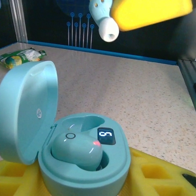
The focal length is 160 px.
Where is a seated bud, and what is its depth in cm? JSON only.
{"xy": [77, 149], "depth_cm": 6.0}
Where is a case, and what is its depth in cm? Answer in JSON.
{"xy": [83, 181], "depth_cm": 5.3}
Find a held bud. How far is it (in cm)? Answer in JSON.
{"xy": [103, 20], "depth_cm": 8.8}
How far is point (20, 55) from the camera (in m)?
0.524
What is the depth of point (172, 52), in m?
0.626
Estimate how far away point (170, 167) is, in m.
0.065
